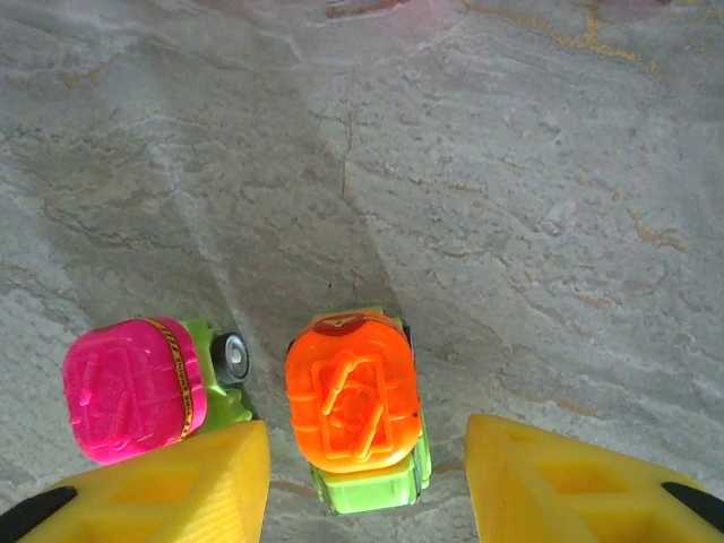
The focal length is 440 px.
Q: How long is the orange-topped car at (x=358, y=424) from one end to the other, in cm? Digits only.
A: 4.1
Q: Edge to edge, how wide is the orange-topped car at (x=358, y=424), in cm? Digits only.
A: 2.4
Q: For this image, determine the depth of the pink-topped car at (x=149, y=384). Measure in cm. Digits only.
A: 8.8
